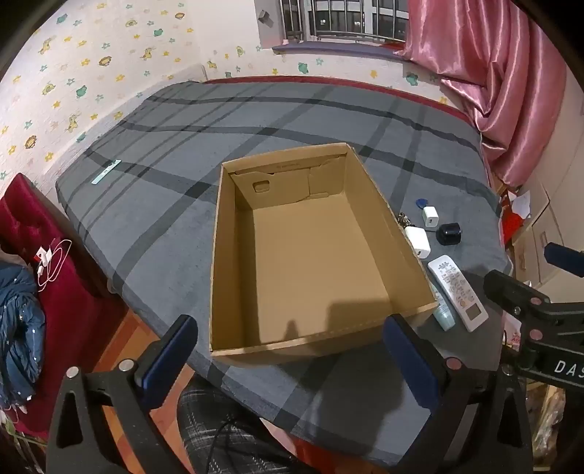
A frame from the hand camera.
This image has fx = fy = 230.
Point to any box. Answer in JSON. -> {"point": [303, 263]}
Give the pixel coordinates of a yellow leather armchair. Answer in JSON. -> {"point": null}
